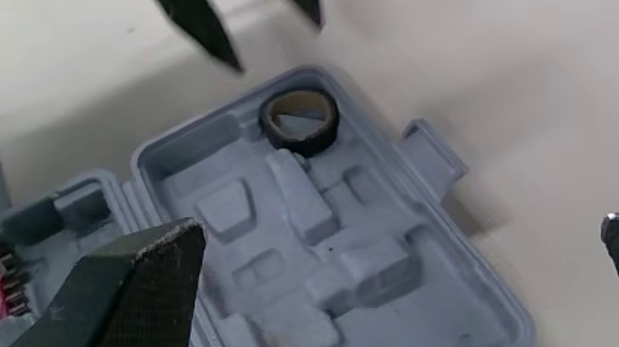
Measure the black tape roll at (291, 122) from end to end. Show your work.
True size ≈ 4.3 cm
Edges: (260, 122), (337, 122)
Size in the image = 337 − 260 = 77 px
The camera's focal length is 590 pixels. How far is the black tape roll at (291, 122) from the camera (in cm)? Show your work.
Distance = focal length × true size / size in the image = 590 × 4.3 / 77 = 32.9 cm
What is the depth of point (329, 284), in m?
0.27
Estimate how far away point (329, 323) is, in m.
0.27
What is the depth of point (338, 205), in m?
0.30
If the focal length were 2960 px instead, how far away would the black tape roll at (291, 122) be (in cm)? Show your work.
Distance = focal length × true size / size in the image = 2960 × 4.3 / 77 = 165.3 cm
